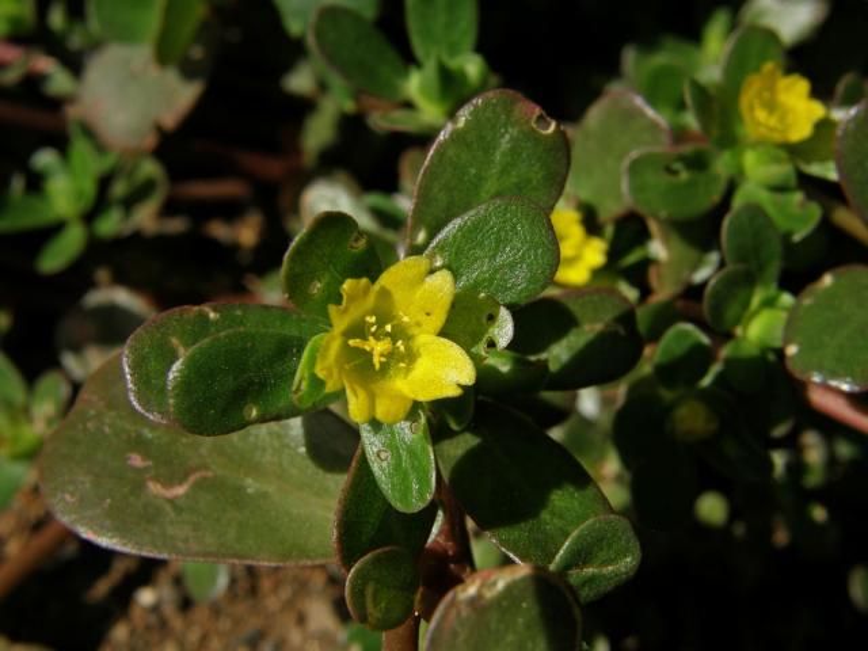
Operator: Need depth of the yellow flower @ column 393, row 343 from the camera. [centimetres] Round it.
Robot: Around 11 centimetres
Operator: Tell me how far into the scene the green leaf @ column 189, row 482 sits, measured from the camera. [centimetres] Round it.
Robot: Around 12 centimetres
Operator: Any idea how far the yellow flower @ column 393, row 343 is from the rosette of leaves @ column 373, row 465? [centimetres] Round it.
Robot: Around 1 centimetre
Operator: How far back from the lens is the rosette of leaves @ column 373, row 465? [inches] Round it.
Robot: Around 4 inches
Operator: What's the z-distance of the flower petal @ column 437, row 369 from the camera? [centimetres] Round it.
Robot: Around 11 centimetres
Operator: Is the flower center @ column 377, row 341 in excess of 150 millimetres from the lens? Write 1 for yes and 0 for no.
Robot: 0
